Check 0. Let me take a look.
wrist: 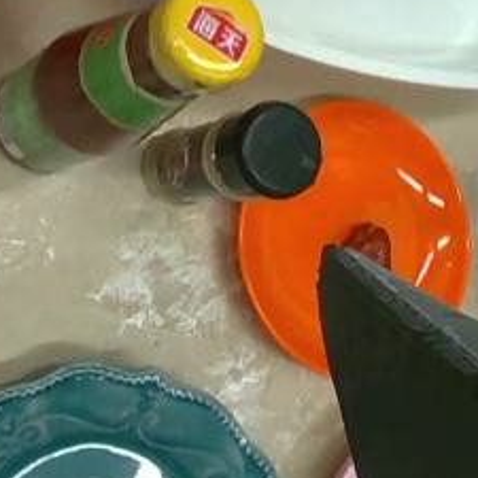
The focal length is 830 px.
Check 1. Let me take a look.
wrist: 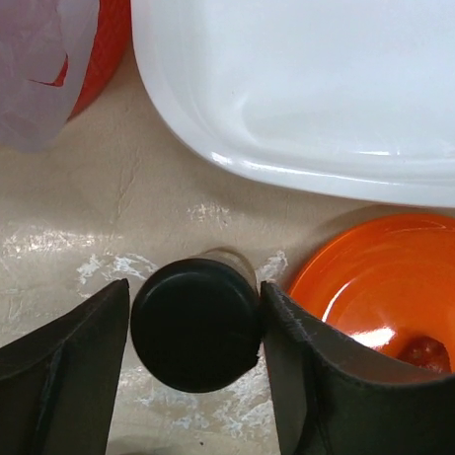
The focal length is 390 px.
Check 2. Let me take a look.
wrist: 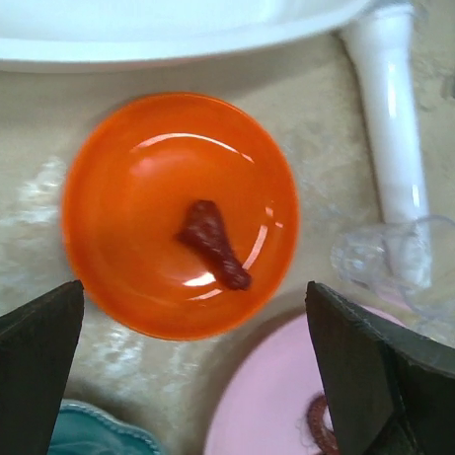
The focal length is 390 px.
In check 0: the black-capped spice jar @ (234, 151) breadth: 3.8 cm
